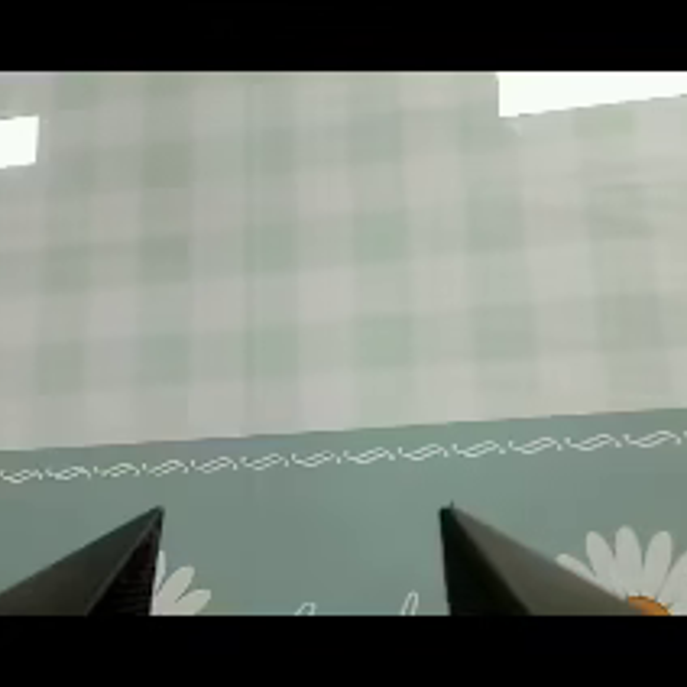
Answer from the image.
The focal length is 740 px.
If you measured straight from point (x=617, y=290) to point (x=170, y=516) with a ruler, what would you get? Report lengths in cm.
Roughly 33.6 centimeters.
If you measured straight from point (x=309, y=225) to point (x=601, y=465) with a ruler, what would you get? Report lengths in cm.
Roughly 25.6 centimeters.
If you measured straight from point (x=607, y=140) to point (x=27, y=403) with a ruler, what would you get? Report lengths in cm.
Roughly 45.1 centimeters.
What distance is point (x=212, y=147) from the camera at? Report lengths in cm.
Its depth is about 56.8 centimeters.
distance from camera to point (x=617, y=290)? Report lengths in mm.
Approximately 507 millimeters.
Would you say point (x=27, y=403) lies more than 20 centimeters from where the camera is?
Yep
